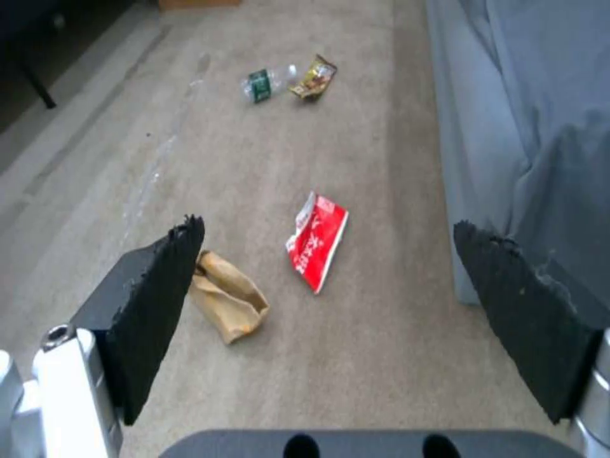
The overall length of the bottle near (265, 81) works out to 177 millimetres.
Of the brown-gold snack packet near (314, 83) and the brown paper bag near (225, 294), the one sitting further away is the brown-gold snack packet.
